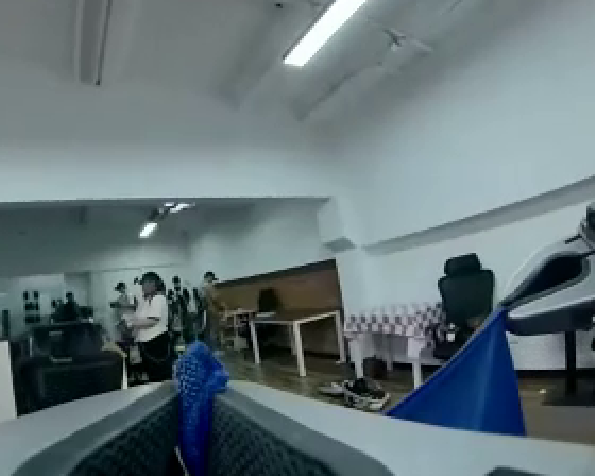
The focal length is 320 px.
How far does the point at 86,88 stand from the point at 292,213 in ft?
10.312

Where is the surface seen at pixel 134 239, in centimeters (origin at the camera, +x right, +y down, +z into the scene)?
(-242.2, 2.8, 441.6)

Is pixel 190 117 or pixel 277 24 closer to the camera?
pixel 277 24

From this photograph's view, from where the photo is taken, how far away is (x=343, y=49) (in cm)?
296.6

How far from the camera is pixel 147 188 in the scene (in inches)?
101.51

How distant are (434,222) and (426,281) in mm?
611

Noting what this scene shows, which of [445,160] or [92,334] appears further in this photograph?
[445,160]

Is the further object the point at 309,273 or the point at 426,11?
the point at 309,273

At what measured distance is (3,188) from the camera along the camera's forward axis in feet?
5.889

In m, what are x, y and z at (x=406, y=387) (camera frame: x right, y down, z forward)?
(1.090, 1.392, 3.030)

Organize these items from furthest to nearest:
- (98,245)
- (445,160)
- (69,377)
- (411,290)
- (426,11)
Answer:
(98,245)
(411,290)
(445,160)
(426,11)
(69,377)

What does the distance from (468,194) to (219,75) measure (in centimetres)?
264.7

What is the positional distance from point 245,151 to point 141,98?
1.199 metres

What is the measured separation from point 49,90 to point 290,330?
415.8 cm

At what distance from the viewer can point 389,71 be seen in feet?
10.388

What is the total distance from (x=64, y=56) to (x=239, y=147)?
1.953 metres

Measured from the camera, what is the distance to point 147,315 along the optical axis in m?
2.655

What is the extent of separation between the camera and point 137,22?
2.106m

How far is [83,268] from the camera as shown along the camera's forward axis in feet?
12.596

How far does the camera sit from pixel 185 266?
4.875 m

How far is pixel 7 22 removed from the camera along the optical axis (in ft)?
5.000

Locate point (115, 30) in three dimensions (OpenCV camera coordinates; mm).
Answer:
(-1337, -1702, 1996)

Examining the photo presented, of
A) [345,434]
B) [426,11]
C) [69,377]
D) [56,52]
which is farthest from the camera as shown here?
[426,11]
